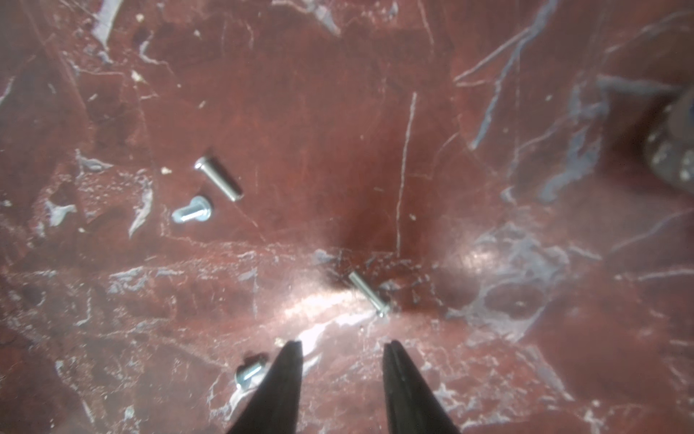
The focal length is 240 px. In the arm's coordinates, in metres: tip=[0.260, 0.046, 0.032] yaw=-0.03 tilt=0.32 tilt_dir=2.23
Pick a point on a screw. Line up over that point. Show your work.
Screw: pixel (203, 165)
Spot straight below the gripper: (353, 314)
Offset right in the picture ≈ -0.067 m
Offset up in the picture ≈ 0.066 m
Picture right, in the arm's axes = (cos(yaw), sin(yaw)) = (cos(-0.03), sin(-0.03)) = (1.000, -0.030)
Picture up, in the arm's axes = (-sin(yaw), cos(yaw)) = (0.030, 1.000)
Move = offset right × picture right + offset up × picture up = -0.067 × (1.000, -0.030) + 0.066 × (0.030, 1.000) = (-0.065, 0.068) m
New position = tip + move = (0.260, 0.046) + (-0.065, 0.068) = (0.195, 0.114) m
Length of the move = √((-0.065)² + 0.068²) = 0.094 m
Lined up to begin with (within 0.02 m)? 0.094 ≥ 0.02, so no
